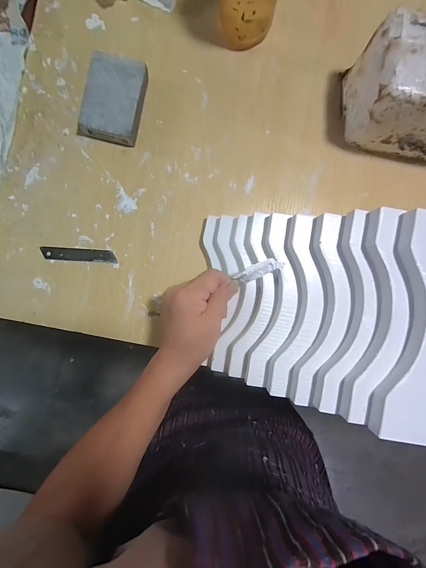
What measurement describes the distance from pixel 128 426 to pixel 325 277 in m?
0.258

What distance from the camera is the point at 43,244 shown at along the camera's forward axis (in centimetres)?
35.4

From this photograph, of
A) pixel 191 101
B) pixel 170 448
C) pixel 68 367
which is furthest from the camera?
pixel 68 367

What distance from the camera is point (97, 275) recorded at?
35.5 cm

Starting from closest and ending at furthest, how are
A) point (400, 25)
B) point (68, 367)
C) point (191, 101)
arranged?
point (400, 25) → point (191, 101) → point (68, 367)

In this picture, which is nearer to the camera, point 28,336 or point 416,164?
point 416,164

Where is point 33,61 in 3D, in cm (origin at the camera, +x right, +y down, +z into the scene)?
(-24.2, -29.9, 35.1)

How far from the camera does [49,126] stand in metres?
0.355

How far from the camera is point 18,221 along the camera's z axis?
1.151 feet

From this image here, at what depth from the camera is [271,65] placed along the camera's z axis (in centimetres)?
36.7

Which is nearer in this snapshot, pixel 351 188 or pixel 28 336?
pixel 351 188

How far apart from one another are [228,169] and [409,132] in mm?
224

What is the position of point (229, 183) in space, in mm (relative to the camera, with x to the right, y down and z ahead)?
(22, -140, 364)

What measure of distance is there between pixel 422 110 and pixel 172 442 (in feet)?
1.807

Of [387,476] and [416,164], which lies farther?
[387,476]

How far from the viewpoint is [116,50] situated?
357 mm

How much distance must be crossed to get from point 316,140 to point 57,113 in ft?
1.179

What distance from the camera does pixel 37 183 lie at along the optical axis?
353 mm

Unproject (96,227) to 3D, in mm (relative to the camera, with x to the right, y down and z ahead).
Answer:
(-160, -78, 356)

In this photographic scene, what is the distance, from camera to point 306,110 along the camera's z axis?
37.1 cm

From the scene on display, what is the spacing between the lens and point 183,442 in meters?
0.404

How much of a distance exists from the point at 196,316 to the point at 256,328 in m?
0.082

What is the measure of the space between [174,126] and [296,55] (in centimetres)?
20.3
